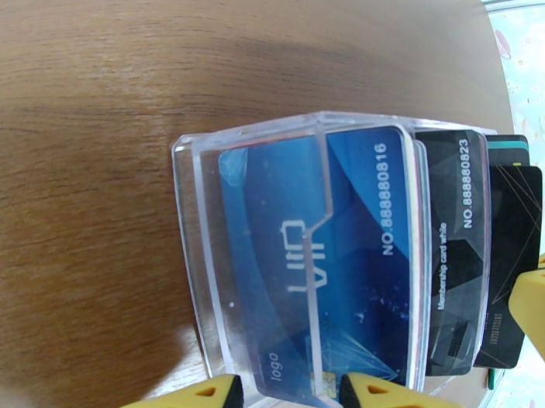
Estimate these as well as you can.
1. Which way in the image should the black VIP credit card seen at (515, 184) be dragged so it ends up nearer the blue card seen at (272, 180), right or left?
left
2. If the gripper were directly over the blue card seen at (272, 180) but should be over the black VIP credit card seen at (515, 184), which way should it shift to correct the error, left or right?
right
